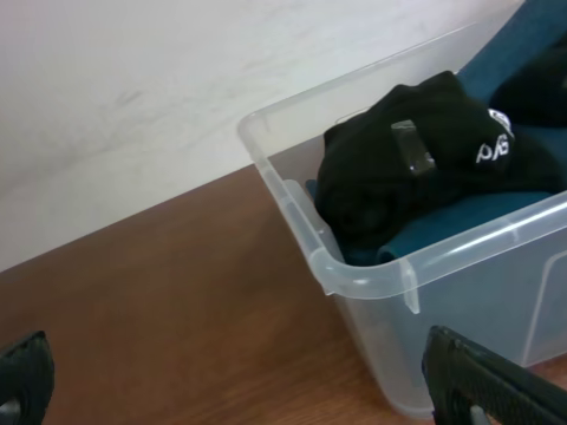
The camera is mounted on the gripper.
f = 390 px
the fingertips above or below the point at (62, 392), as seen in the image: above
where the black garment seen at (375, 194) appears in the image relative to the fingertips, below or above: above
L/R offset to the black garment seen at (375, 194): 3.2 inches right
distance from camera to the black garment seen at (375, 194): 9.0 inches
